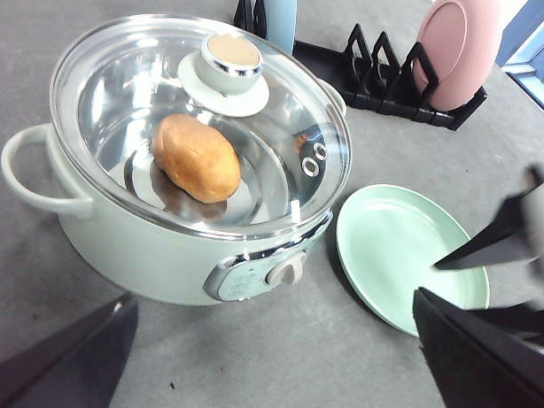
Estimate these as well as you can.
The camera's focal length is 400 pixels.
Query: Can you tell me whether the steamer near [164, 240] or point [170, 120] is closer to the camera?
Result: The steamer near [164, 240]
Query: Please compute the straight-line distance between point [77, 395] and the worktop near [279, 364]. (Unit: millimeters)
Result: About 306 millimetres
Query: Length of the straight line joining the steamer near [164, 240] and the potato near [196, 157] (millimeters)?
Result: About 109 millimetres
